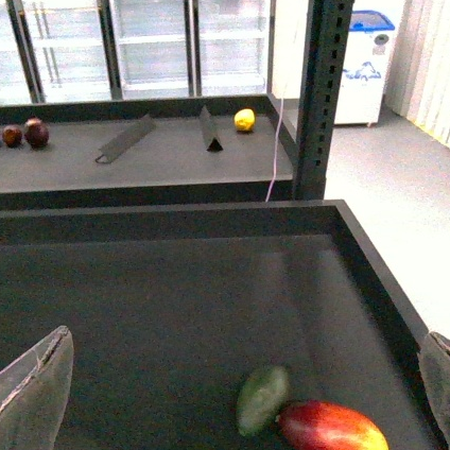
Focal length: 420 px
Input: I need the approach-axis distance from the fingertips to the green fruit located at (261, 399). A rough figure will do.
Output: 0.27 m
Input: I need the approach-axis distance from the fingertips to the red-orange fruit located at (334, 434). A rough figure will do.
Output: 0.22 m
